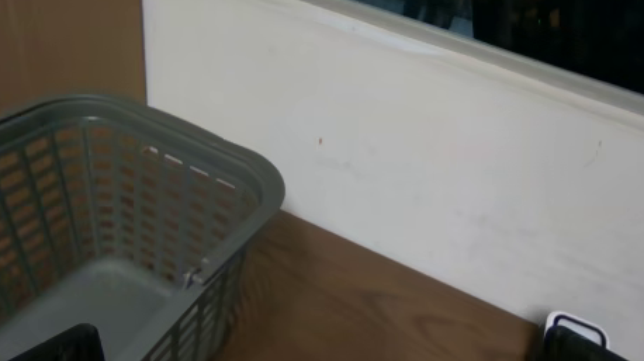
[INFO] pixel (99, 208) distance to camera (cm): 60.3
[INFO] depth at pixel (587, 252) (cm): 64.2
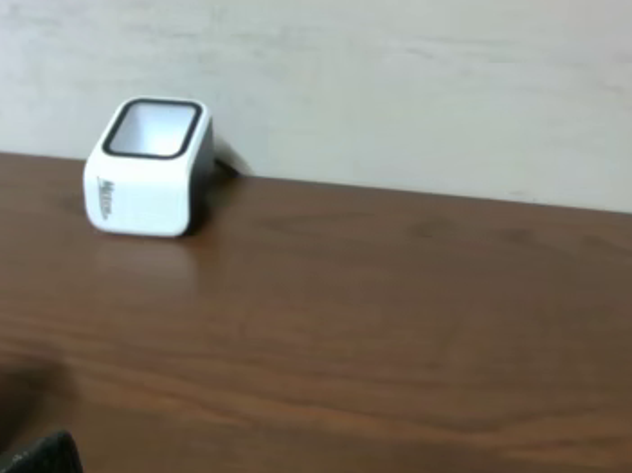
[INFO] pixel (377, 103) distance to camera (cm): 57.8
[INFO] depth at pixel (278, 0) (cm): 55.3
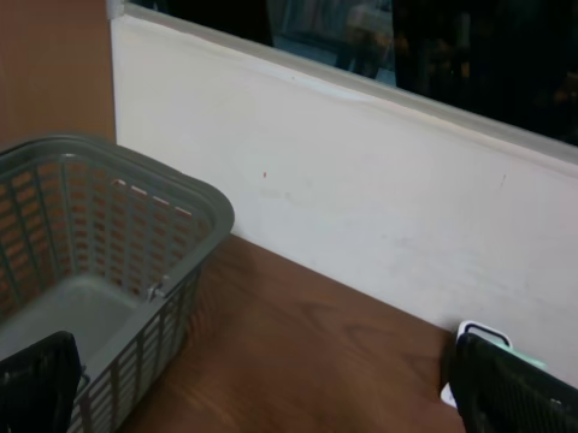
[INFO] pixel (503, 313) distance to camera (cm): 70.2
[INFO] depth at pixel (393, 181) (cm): 64.7
